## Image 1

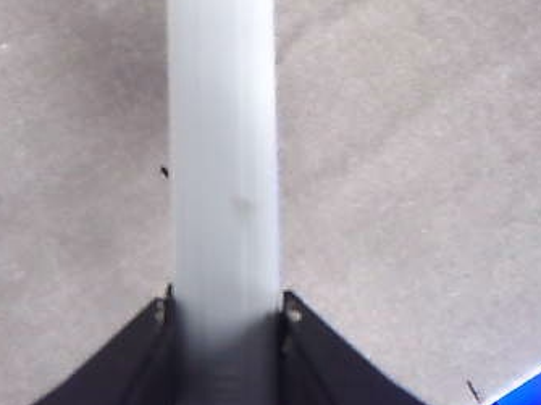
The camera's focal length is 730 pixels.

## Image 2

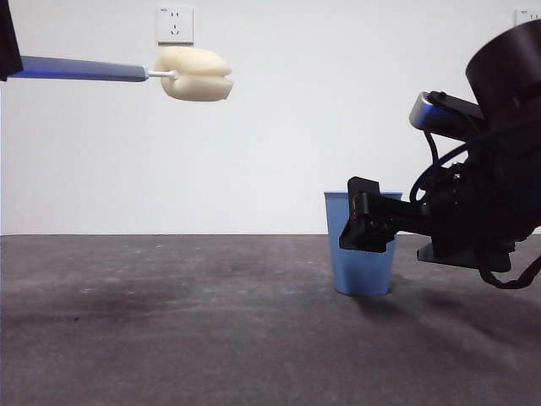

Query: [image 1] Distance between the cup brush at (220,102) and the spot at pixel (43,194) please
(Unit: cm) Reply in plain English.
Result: Somewhere around 23 cm.
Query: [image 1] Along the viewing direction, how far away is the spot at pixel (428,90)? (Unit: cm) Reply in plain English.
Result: Roughly 33 cm from the viewpoint.
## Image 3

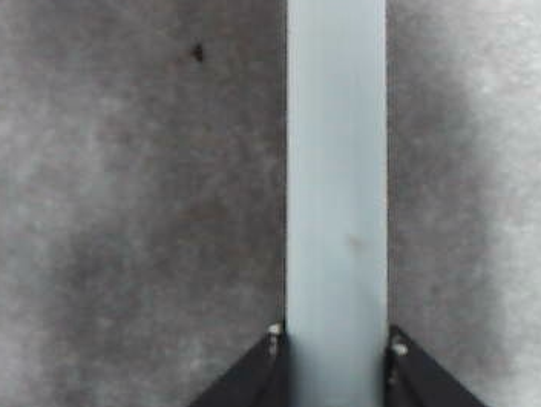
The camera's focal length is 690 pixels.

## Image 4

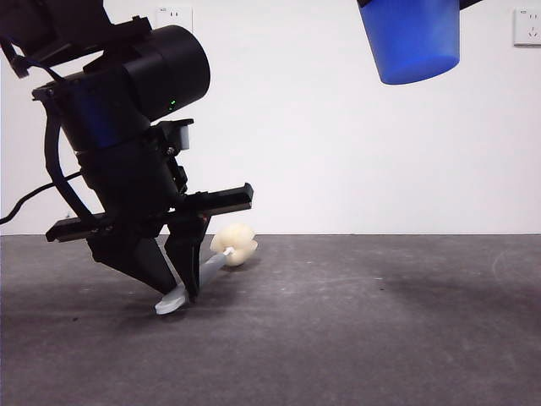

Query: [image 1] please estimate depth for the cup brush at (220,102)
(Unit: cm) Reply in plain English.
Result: Roughly 11 cm from the viewpoint.
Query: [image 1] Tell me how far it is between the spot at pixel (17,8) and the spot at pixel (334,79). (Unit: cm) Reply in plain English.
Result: 15 cm or so.
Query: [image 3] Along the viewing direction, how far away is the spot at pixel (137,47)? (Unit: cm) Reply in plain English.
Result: Close to 15 cm.
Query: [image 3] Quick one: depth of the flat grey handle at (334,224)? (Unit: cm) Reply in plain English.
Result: Looks like 12 cm.
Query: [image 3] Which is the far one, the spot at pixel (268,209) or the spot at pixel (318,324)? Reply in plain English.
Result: The spot at pixel (268,209) is the farther one.
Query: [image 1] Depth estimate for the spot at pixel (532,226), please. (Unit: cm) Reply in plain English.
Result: I'd say 33 cm.
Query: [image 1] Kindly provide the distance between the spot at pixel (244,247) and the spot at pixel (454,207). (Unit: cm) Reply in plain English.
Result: Roughly 23 cm in a straight line.
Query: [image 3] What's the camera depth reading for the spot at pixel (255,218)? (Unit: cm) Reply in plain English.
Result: Depth: 15 cm.
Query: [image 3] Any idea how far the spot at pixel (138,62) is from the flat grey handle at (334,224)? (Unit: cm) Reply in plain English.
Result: They're about 6 cm apart.
